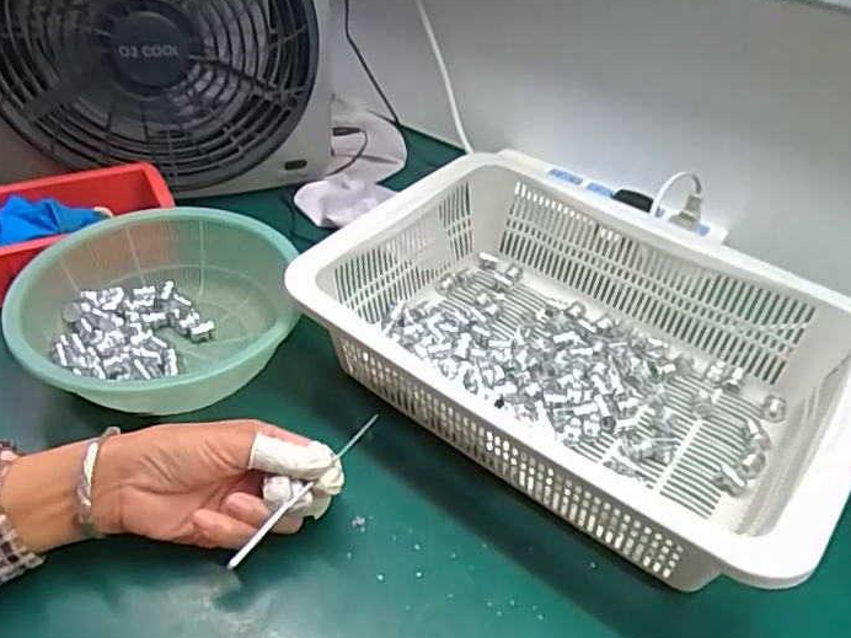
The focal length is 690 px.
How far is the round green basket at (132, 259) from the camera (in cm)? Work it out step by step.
Edges: (0, 313), (301, 313)
Real size ≈ 21.2 cm
Size in pixels = 301 - 0 = 301 px
Distance = focal length * real size / size in pixels = 690 * 21.2 / 301 = 48.6 cm
